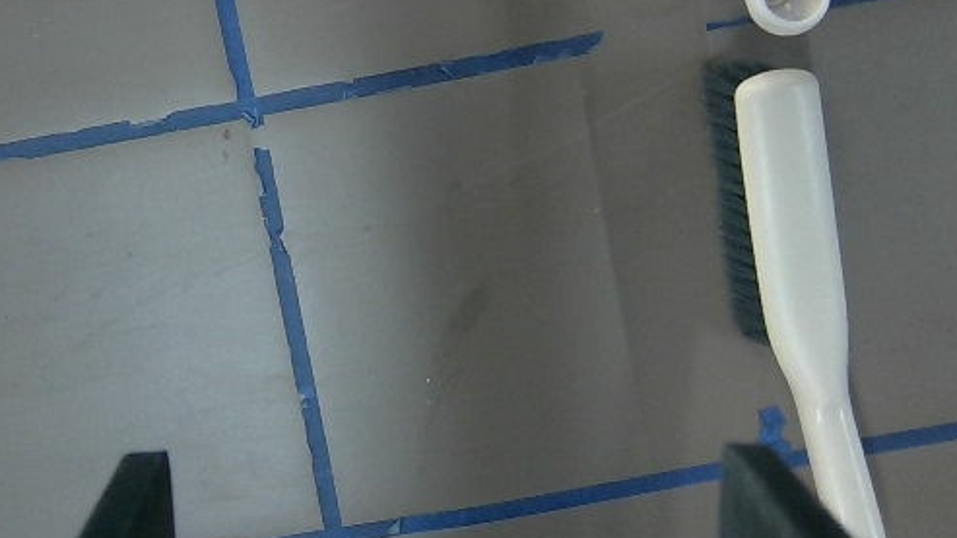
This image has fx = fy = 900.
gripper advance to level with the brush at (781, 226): 25.2 cm
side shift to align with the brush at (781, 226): Right 17.3 cm
